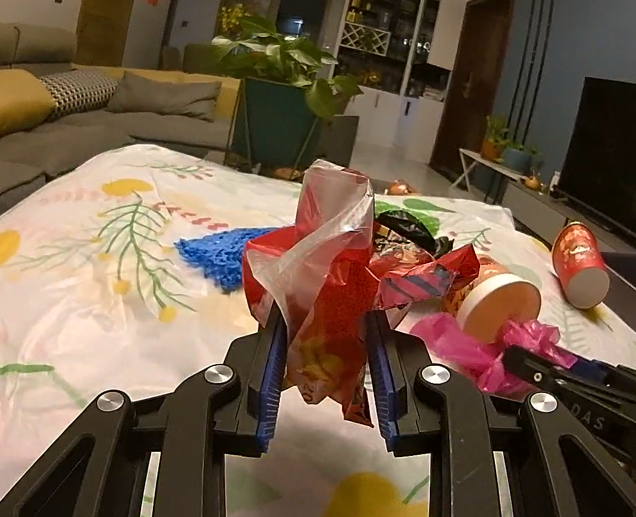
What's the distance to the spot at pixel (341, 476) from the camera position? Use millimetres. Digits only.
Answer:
157
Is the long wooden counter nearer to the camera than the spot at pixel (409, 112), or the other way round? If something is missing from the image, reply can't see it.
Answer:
can't see it
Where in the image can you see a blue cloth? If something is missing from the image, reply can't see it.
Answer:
(219, 257)
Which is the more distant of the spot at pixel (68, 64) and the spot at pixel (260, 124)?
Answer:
spot at pixel (68, 64)
